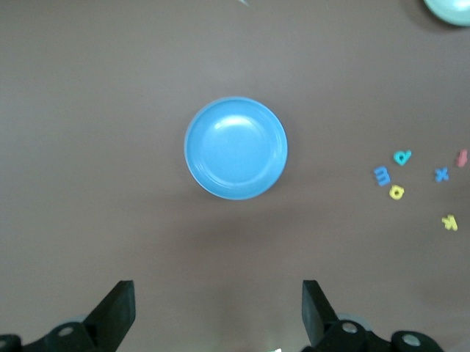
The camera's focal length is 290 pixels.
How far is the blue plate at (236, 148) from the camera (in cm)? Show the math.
Physical size ≈ 20.1 cm
Edges: (212, 102), (259, 194)
Size in pixels = √((259 - 212)² + (194 - 102)²) = 103 px
Distance = focal length · physical size / size in pixels = 290 · 20.1 / 103 = 56.6 cm
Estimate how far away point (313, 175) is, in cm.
58.7
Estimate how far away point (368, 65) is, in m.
0.547
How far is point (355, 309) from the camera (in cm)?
64.8
